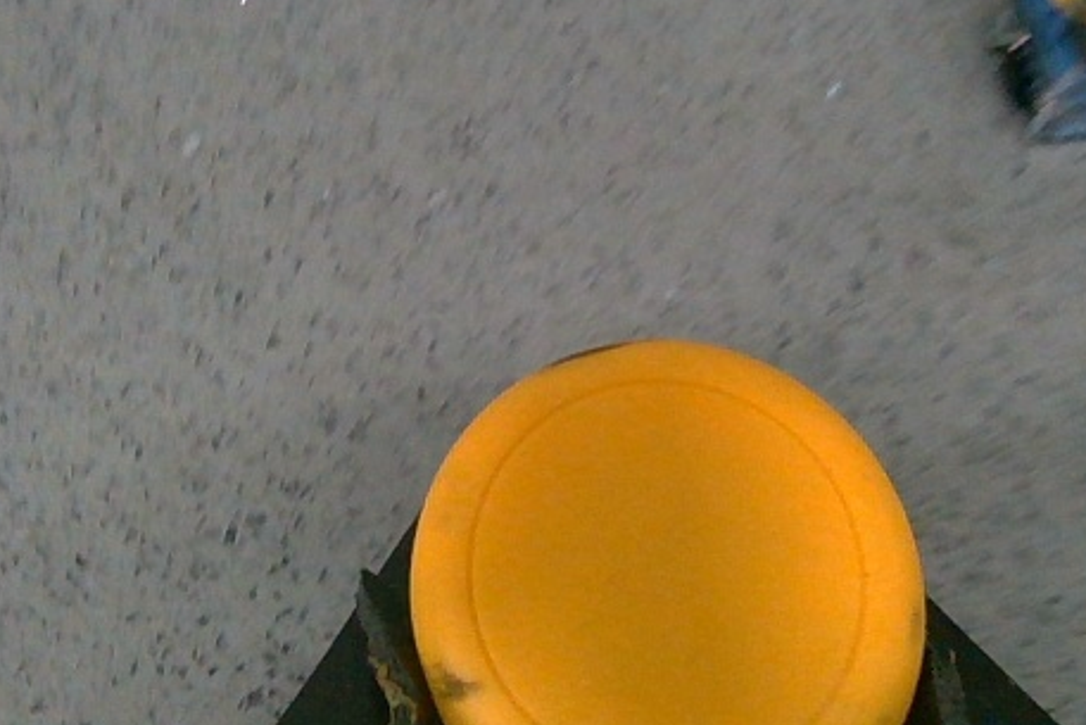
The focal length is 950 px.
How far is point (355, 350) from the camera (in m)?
0.184
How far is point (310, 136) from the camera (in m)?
0.208
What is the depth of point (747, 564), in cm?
7.0
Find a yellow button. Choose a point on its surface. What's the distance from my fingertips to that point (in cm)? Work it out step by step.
Where the fingertips would meet: pixel (605, 496), depth: about 10.2 cm
Yellow button: pixel (668, 578), depth: about 6.9 cm
Ahead = object depth - fingertip depth = 6.9 - 10.2 = -3.3 cm
Right of the fingertips: about 0.2 cm
Down from the fingertips: about -0.1 cm
Total distance = sqrt(ahead^2 + right^2 + down^2) = sqrt((-3.3)^2 + 0.2^2 + (-0.1)^2) = 3.3 cm
